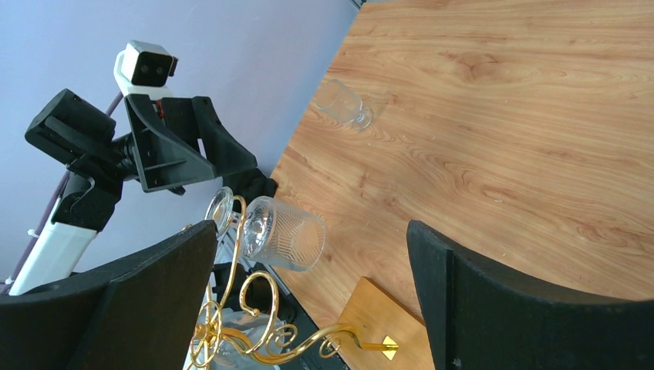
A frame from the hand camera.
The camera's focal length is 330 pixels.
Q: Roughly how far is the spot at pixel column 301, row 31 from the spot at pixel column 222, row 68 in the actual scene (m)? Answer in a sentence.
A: From the spot at pixel column 301, row 31 to the spot at pixel column 222, row 68 it is 0.235 m.
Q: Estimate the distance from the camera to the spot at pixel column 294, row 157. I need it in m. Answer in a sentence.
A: The range from the camera to the spot at pixel column 294, row 157 is 0.870 m.
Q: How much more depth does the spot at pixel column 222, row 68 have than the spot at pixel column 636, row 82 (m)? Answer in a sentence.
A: Along the depth axis, the spot at pixel column 222, row 68 lies beyond the spot at pixel column 636, row 82 by 0.407 m.
